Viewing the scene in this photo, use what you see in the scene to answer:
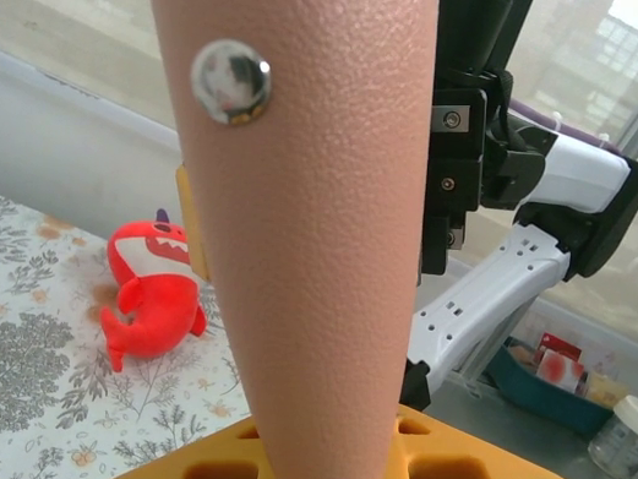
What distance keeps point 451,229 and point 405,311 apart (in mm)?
140

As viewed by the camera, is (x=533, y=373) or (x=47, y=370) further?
(x=533, y=373)

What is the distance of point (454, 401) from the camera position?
722 mm

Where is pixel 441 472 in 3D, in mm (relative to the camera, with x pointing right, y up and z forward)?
(18, -34, 68)

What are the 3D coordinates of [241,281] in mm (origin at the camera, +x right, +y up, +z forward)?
(-8, -4, 48)

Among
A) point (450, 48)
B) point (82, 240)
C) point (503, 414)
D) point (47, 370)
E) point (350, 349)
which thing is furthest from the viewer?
point (503, 414)

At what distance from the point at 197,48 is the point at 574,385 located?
901 mm

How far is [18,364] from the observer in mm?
432

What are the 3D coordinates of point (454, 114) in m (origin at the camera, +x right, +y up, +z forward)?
(0.049, 0.045, 0.175)

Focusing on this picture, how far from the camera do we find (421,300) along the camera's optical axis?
2.604ft

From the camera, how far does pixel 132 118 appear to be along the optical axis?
0.723 m

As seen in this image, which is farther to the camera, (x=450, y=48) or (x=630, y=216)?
(x=630, y=216)

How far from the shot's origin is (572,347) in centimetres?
80.9

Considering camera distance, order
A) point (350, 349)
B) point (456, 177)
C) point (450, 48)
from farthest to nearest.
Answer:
1. point (450, 48)
2. point (456, 177)
3. point (350, 349)

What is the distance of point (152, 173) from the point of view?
2.478 ft

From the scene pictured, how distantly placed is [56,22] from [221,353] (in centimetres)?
51.8

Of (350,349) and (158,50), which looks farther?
(158,50)

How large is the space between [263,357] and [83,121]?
0.789 meters

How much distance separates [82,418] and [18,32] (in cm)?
57.2

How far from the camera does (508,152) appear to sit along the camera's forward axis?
0.890 feet

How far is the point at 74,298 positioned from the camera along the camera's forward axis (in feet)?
1.783

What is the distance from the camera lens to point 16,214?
2.096ft

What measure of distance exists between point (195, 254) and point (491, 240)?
2.331 ft
